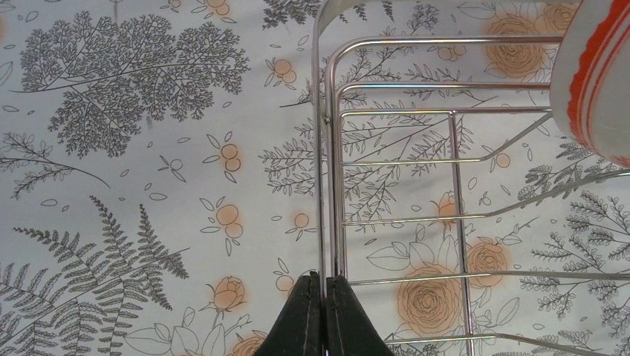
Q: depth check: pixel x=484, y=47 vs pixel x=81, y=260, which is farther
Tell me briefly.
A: Ranking pixel x=484, y=47 and pixel x=81, y=260 by depth, the farther comes out as pixel x=484, y=47.
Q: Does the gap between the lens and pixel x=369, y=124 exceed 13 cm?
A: yes
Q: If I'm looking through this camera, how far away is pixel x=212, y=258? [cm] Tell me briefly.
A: The distance from the camera to pixel x=212, y=258 is 18.3 cm.
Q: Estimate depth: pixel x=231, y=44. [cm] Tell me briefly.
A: Seen from the camera, pixel x=231, y=44 lies at a depth of 19.7 cm.
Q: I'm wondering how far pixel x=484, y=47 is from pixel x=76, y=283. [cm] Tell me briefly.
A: Pixel x=484, y=47 lies at a distance from pixel x=76, y=283 of about 28.4 cm.
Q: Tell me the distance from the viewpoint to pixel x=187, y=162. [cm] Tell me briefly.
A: The estimated depth of pixel x=187, y=162 from the camera is 18.7 cm.
